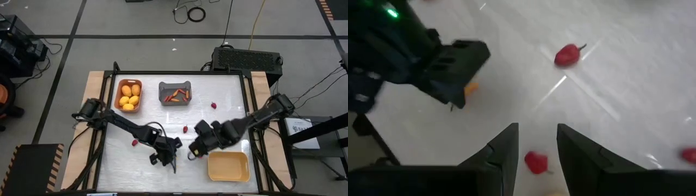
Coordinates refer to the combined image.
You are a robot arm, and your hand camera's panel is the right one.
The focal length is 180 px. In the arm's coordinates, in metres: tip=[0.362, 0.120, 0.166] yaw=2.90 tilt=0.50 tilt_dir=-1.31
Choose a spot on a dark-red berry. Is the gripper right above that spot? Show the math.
Dark-red berry: at (536, 162)
Where the gripper would land: (557, 118)
Error right in the picture ≈ -0.029 m
Error up in the picture ≈ -0.061 m
Picture right, in the arm's axes = (cos(yaw), sin(yaw)) = (cos(2.90), sin(2.90)) = (-0.971, 0.239)
Picture up, in the arm's axes = (-sin(yaw), cos(yaw)) = (-0.239, -0.971)
Move = error right * picture right + error up * picture up = -0.029 * (-0.971, 0.239) + (-0.061) * (-0.239, -0.971) = (0.043, 0.052) m
Target = tip + move = (0.362, 0.120) + (0.043, 0.052) = (0.405, 0.172) m
Length of the move = sqrt(0.043^2 + 0.052^2) = 0.067 m
Lined up (within 0.02 m)? 0.067 >= 0.02, so no
